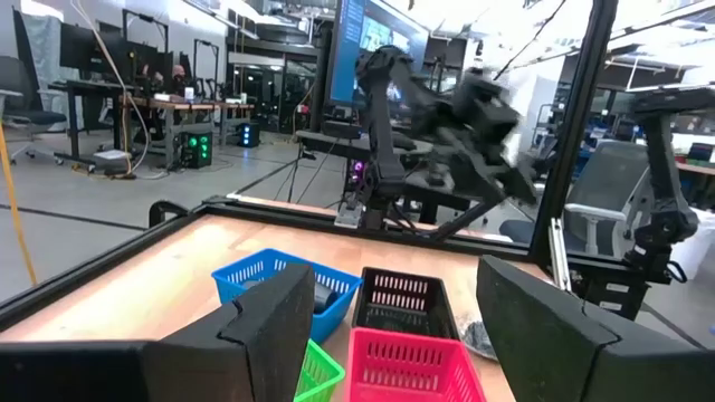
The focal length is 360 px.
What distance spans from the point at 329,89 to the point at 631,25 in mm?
4585

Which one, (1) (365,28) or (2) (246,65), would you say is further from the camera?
(2) (246,65)

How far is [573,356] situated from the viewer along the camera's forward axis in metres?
0.06

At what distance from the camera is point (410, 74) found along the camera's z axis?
2.219 ft

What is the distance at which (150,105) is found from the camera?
3507mm

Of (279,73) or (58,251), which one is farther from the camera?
(279,73)

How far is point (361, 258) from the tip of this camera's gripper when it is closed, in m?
0.58

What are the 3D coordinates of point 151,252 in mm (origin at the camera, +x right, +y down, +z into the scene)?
(-340, 79, 584)

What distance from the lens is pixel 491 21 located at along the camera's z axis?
4347 millimetres

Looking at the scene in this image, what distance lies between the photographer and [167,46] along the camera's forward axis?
169.21 inches

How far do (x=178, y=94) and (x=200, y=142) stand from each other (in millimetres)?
666

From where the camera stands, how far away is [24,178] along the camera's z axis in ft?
10.04

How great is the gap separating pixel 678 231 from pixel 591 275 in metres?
0.18

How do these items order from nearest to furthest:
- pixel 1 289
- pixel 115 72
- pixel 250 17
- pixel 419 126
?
1. pixel 419 126
2. pixel 1 289
3. pixel 115 72
4. pixel 250 17

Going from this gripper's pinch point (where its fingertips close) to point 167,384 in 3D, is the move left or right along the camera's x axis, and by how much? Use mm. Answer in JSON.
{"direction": "left", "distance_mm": 31}

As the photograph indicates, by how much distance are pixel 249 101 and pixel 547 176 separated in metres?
4.84

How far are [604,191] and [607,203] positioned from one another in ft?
0.32

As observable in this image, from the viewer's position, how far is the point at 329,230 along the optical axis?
793mm

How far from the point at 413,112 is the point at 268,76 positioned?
15.608ft

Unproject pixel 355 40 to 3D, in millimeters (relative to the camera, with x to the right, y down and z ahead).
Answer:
(-17, -570, 1254)

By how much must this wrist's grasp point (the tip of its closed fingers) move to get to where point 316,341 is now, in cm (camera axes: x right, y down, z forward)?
(-5.9, 13.4, 29.5)

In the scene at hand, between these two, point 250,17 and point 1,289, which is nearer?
point 1,289

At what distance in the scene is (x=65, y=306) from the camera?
0.42 m

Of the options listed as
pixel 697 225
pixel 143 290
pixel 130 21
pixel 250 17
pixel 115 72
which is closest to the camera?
pixel 143 290

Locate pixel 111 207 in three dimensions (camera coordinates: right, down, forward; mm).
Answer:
(-1900, 19, 2730)

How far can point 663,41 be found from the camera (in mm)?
4218

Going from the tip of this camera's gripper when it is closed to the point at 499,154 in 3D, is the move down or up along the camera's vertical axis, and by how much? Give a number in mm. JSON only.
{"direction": "up", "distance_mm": 90}
